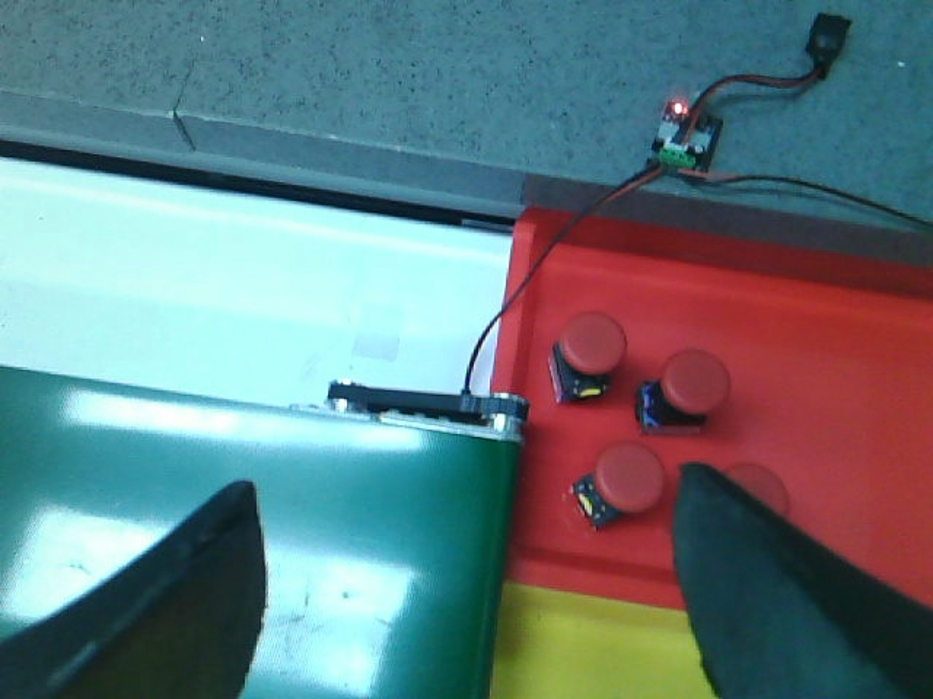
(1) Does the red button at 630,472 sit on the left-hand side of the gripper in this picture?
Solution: Nope.
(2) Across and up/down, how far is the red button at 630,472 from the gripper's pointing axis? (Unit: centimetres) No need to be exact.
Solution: right by 8 and down by 13
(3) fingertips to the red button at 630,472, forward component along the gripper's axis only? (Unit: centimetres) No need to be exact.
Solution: 23
